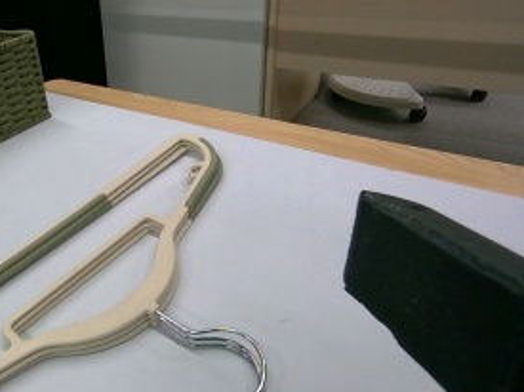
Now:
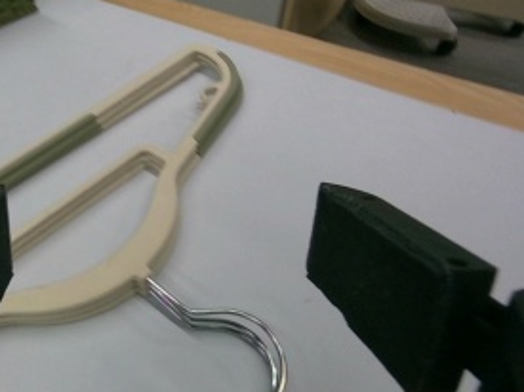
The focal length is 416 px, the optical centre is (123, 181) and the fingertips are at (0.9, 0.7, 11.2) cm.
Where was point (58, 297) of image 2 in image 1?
[88, 330]
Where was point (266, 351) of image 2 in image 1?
[249, 355]
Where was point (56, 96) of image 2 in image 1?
[72, 182]
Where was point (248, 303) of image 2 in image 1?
[236, 325]
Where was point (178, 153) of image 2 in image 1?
[173, 217]
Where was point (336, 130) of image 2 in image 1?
[299, 191]
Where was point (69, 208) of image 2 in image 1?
[91, 266]
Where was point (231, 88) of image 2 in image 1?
[212, 165]
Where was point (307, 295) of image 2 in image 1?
[284, 316]
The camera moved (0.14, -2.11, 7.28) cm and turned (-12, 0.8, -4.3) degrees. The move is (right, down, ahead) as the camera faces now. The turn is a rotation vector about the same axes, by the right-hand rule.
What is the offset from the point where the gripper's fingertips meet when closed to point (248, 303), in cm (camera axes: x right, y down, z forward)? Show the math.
In image 1: (236, 325)
Lens distortion: small
Without the rotation = (236, 325) rotated by (12, -0.8, 4.3) degrees = (217, 240)
Shift in y = 240 - 303 = -63 px
Pixels from centre = 240 - 181 = 59 px
Depth = (focal length · move down - pixels from centre · move ahead) / shift = (416 · (-2.11) - 59 · 7.28) / (-63) = (-877.76 - 429.52) / (-63) = -1307.28 / (-63) = 20.8 cm
Right of the camera = (x - centre x) · depth / focal length = (248 - 123) · 20.8 / 416 = 6.2 cm
Down from the camera = (y - centre y) · depth / focal length = (303 - 181) · 20.8 / 416 = 6.1 cm
Offset = (right, down, depth) - fingertips = (6.2, 6.1, 20.8) - (0.9, 0.7, 11.2) = (5.3, 5.4, 9.6) cm
Between the fingers? no
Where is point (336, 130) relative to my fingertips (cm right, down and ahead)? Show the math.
In image 1: (299, 191)
Lens distortion: small
Without the rotation = (299, 191) rotated by (12, -0.8, 4.3) degrees = (297, 116)
Shift in x = 297 - 336 = -39 px
Pixels from centre = 297 - 123 = 174 px
Depth = (focal length · move right - pixels from centre · move ahead) / shift = (416 · 0.14 - 174 · 7.28) / (-39) = (58.24 - 1266.72) / (-39) = -1208.48 / (-39) = 31.0 cm
Right of the camera ≈ 16.0 cm
Down from the camera ≈ -3.9 cm
Offset = (right, down, depth) - fingertips = (16.0, -3.9, 31.0) - (0.9, 0.7, 11.2) = (15.1, -4.6, 19.8) cm
Between the fingers? no
